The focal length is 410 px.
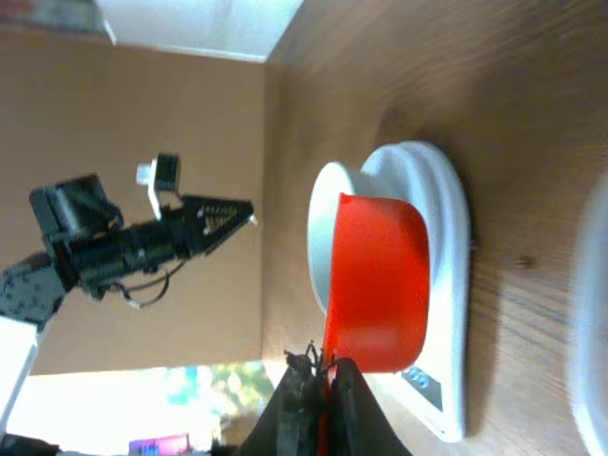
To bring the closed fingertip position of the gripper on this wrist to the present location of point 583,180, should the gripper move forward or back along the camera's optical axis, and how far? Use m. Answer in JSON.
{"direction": "forward", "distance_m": 0.107}

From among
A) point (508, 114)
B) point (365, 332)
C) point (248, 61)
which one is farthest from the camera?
point (248, 61)

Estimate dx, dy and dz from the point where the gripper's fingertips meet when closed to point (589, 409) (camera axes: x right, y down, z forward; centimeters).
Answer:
(8.3, 2.2, 2.7)

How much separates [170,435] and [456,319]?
2.735 meters

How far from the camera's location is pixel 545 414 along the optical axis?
0.223m

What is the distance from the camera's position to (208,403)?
2.606 meters

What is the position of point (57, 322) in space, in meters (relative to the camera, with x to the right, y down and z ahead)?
(-0.590, 0.227, 1.023)

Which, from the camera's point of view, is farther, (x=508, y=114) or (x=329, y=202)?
(x=329, y=202)

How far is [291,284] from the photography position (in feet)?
2.667

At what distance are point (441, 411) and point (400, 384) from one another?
0.064 metres

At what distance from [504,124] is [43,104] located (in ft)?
3.421

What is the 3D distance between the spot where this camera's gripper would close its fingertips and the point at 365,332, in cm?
1.5

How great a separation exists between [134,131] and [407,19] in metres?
0.828

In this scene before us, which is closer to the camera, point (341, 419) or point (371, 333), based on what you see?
point (341, 419)

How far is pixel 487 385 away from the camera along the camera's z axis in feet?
0.887

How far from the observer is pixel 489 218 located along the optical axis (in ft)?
0.882

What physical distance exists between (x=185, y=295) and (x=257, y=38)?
0.665 metres

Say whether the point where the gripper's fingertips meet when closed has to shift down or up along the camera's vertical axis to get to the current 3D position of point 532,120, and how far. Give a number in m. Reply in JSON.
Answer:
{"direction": "up", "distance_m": 0.098}

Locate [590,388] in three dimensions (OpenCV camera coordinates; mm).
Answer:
(89, 50, 121)

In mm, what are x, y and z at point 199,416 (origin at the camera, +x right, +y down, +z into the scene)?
(-645, 1171, 2597)

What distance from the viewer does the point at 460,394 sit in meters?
0.283

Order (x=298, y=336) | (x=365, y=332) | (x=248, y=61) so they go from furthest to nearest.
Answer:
(x=248, y=61) > (x=298, y=336) > (x=365, y=332)

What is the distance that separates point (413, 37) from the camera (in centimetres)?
37.0

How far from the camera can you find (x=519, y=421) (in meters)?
0.242

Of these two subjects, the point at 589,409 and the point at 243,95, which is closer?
the point at 589,409

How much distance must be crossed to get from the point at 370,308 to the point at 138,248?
44.1 cm

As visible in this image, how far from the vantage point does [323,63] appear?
62.5 centimetres
